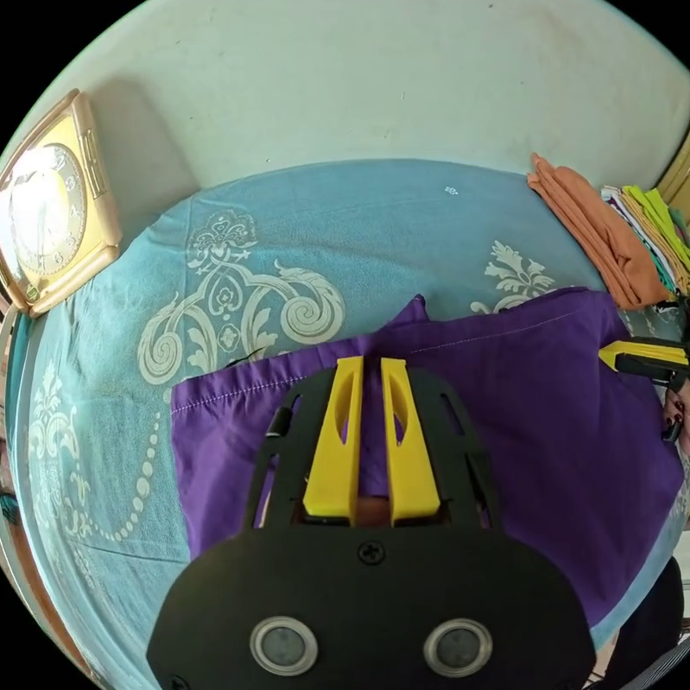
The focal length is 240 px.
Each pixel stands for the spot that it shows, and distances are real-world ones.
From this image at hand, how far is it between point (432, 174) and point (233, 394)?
538 millimetres

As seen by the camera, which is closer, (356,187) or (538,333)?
(538,333)

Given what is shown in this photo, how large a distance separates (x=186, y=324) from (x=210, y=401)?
0.110 metres

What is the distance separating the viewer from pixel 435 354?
0.784 ft

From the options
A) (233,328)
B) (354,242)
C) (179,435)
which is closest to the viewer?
(179,435)

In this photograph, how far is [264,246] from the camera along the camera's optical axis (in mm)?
318

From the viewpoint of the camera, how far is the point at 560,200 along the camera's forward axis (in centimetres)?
36.1

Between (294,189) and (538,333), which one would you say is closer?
(538,333)

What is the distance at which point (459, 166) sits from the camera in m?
0.456

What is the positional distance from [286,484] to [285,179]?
504mm

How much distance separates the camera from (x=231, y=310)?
0.896ft

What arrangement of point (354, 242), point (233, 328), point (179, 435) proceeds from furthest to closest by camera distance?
point (354, 242)
point (233, 328)
point (179, 435)

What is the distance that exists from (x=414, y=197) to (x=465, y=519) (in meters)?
0.459

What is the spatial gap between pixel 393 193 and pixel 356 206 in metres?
0.084

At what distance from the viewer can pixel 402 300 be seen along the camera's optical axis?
0.913 ft

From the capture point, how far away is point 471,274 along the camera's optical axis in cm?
30.2

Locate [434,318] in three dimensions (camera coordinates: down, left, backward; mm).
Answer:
(-33, -103, -268)

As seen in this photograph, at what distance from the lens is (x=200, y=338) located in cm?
25.7

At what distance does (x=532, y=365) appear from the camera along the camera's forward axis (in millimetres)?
233

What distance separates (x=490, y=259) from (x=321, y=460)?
37.5 cm

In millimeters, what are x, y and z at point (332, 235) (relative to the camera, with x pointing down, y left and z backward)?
(-155, 21, -326)

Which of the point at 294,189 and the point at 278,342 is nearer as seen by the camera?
the point at 278,342

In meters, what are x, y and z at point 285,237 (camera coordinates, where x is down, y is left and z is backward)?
(-0.154, 0.087, -0.325)
